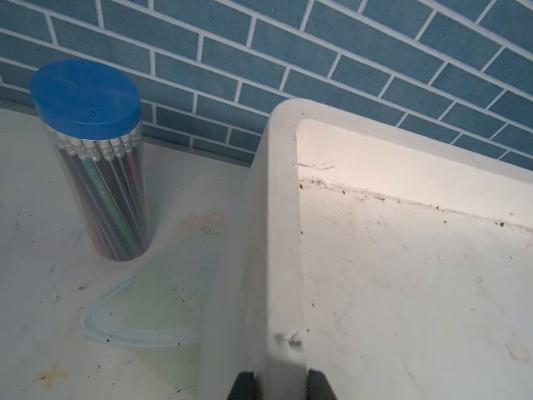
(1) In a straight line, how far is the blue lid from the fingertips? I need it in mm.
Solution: around 219mm
